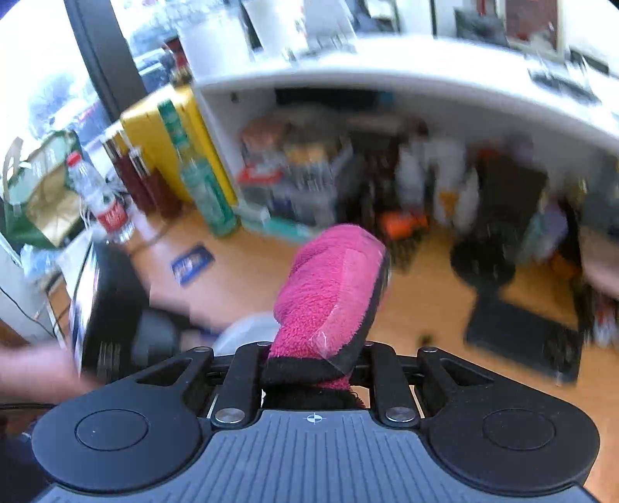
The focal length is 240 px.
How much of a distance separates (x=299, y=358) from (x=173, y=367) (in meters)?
0.049

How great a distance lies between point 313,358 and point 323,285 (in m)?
0.031

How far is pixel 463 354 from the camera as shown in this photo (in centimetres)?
20.8

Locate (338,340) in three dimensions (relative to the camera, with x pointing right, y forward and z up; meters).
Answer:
(0.009, 0.081, -0.030)

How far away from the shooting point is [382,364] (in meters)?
0.078

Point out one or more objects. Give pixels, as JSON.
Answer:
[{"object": "bowl", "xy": [248, 329]}]

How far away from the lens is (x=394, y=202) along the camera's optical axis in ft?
1.156

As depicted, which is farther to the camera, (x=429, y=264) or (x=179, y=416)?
(x=429, y=264)

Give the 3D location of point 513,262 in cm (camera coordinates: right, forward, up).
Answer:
(28.0, 24.4, -0.6)

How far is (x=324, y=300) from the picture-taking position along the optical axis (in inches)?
3.59

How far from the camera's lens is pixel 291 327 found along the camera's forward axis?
0.283ft

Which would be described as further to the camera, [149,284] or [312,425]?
[149,284]

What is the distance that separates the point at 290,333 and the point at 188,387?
0.137ft

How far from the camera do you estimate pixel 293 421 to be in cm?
5.1

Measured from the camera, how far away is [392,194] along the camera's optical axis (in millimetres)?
351

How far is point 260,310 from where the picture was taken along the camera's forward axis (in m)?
0.307

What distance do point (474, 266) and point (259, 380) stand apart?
30.0 centimetres

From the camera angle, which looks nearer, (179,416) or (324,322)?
(179,416)
